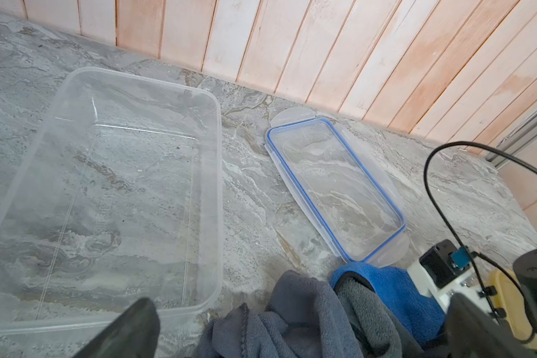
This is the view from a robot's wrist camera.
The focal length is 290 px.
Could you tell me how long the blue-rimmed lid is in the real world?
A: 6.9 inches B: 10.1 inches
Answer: B: 10.1 inches
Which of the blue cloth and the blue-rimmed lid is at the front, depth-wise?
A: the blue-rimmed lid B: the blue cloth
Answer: B: the blue cloth
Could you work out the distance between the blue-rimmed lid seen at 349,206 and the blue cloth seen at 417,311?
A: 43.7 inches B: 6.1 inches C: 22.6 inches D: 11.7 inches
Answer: B: 6.1 inches
